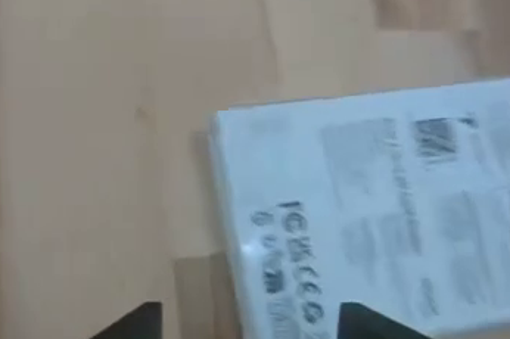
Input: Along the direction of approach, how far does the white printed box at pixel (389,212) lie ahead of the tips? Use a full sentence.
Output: Along where the gripper points, the separation between its tips and the white printed box at pixel (389,212) is 5.8 centimeters.
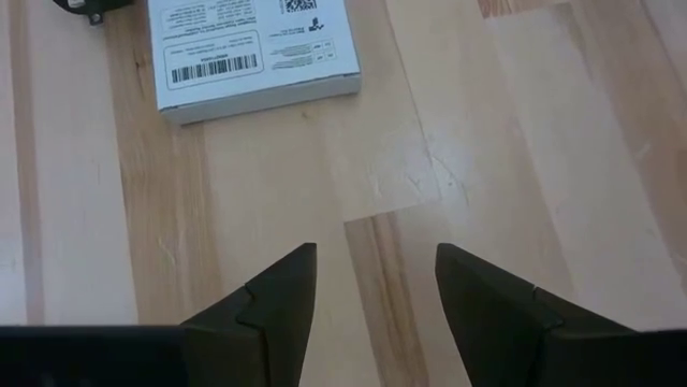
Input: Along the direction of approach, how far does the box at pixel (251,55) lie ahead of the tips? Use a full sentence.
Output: Along where the gripper points, the separation between its tips and the box at pixel (251,55) is 6.1 centimeters.
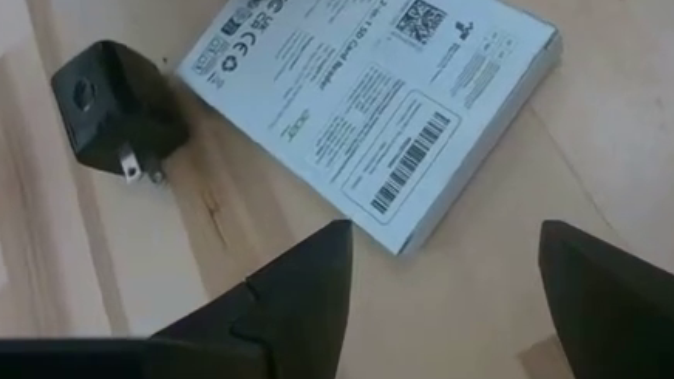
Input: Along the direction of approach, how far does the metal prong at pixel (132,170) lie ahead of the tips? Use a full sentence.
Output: Along where the gripper points, the separation between its tips and the metal prong at pixel (132,170) is 7.5 centimeters.
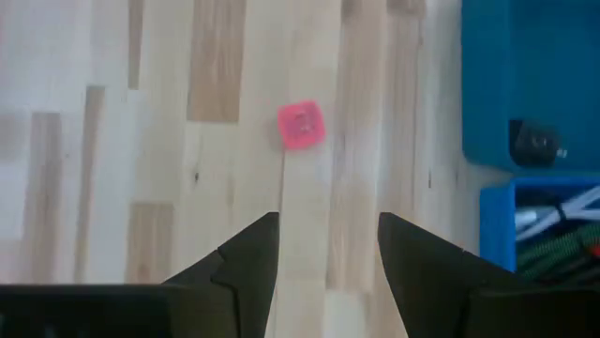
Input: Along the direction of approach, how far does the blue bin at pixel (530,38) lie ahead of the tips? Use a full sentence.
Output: Along where the gripper points, the separation between its tips and the blue bin at pixel (530,38) is 23.0 centimeters.
